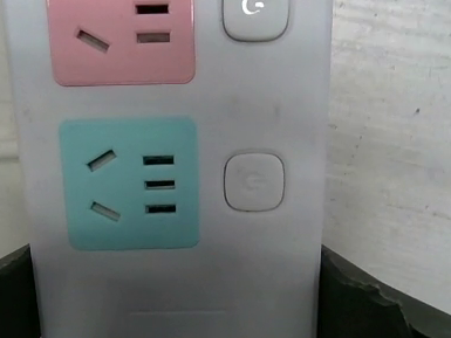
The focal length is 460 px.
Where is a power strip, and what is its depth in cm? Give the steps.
Location: (169, 35)
Edges: (20, 150), (323, 150)
Size in pixels = 323 - 20 = 303 px
Actual size ≈ 7.8 cm
Depth = focal length × actual size / size in pixels = 460 × 7.8 / 303 = 11.8 cm
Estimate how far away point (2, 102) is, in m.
0.151
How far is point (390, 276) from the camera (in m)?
0.151
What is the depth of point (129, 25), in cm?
11.0
